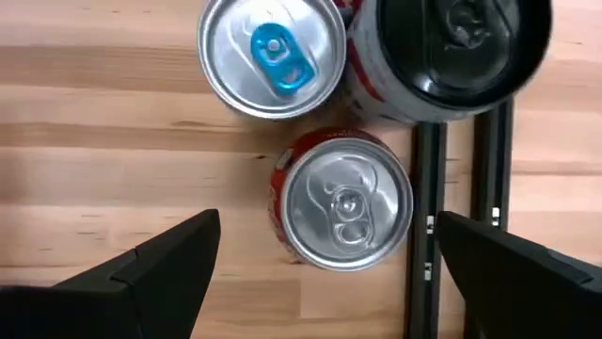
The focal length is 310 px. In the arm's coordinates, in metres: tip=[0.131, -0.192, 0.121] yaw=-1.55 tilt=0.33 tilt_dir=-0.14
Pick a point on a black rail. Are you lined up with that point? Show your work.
Black rail: pixel (428, 217)
Where the gripper would land: (331, 216)
Error right in the image ≈ 0.093 m
Error up in the image ≈ -0.022 m
Image right, in the arm's axes = (cos(yaw), sin(yaw)) = (cos(-1.55), sin(-1.55)) = (0.021, -1.000)
Image up, in the arm's axes = (-sin(yaw), cos(yaw)) = (1.000, 0.021)
Move = error right × image right + error up × image up = 0.093 × (0.021, -1.000) + (-0.022) × (1.000, 0.021) = (-0.020, -0.093) m
New position = tip + move = (0.131, -0.192) + (-0.020, -0.093) = (0.111, -0.285) m
Distance to move = √((-0.020)² + (-0.093)²) = 0.095 m
Lined up (within 0.02 m)? 0.095 ≥ 0.02, so no
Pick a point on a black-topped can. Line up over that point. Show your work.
Black-topped can: pixel (462, 42)
Where the gripper would land: (331, 216)
Error right in the image ≈ 0.034 m
Error up in the image ≈ 0.057 m
Image right, in the arm's axes = (cos(yaw), sin(yaw)) = (cos(-1.55), sin(-1.55)) = (0.021, -1.000)
Image up, in the arm's axes = (-sin(yaw), cos(yaw)) = (1.000, 0.021)
Move = error right × image right + error up × image up = 0.034 × (0.021, -1.000) + 0.057 × (1.000, 0.021) = (0.058, -0.033) m
New position = tip + move = (0.131, -0.192) + (0.058, -0.033) = (0.189, -0.225) m
Distance to move = √(0.058² + (-0.033)²) = 0.067 m
Already lined up (within 0.02 m)? 0.067 ≥ 0.02, so no
